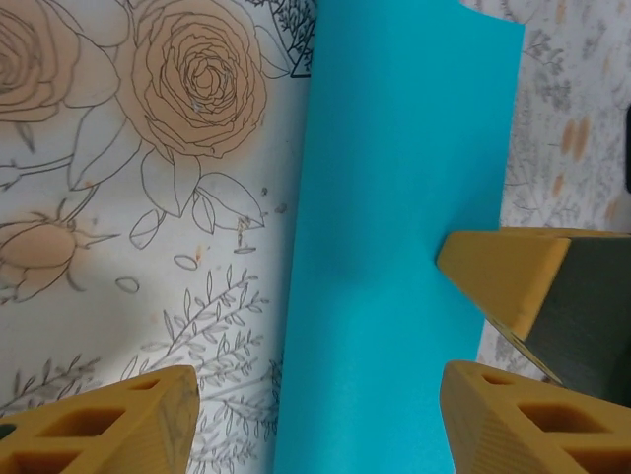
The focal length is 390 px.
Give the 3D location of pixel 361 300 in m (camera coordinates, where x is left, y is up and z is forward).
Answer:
(-0.017, -0.021, 0.129)

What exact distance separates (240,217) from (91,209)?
40 millimetres

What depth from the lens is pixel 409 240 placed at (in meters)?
0.135

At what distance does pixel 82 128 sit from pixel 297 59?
0.063 metres

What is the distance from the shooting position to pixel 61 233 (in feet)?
0.275

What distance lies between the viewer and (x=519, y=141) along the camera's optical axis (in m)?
0.244

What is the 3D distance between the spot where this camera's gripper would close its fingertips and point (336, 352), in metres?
0.037

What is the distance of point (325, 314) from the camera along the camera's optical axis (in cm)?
12.7

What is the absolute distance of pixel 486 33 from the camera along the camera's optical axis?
13.4 centimetres

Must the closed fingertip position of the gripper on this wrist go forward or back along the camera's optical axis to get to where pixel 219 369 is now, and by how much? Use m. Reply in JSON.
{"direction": "forward", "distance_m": 0.029}

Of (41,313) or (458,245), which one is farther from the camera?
(458,245)

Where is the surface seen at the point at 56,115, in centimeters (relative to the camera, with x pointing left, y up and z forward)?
(5.2, 2.5, 7.8)

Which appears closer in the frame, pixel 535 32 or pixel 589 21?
pixel 535 32

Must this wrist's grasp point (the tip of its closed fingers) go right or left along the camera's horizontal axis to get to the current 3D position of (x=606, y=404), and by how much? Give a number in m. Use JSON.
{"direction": "right", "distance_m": 0.050}

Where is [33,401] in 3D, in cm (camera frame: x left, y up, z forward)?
(6.3, -3.7, 8.8)

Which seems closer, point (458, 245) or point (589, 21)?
point (458, 245)

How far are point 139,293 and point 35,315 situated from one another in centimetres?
2.2

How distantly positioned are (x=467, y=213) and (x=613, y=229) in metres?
0.547

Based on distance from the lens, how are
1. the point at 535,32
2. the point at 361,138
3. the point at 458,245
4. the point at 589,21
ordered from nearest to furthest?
the point at 361,138 < the point at 458,245 < the point at 535,32 < the point at 589,21

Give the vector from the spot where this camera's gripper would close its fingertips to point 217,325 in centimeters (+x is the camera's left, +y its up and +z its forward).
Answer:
(3.0, 0.8, 2.4)

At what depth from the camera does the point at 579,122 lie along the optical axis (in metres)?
0.323

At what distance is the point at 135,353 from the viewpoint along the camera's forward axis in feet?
0.333

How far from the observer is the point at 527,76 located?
23.1cm

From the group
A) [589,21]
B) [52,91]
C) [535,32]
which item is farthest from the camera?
[589,21]

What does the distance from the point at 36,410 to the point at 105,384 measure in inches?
1.14

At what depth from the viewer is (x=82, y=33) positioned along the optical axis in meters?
0.078

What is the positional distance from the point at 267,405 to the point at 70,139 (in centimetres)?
10.8
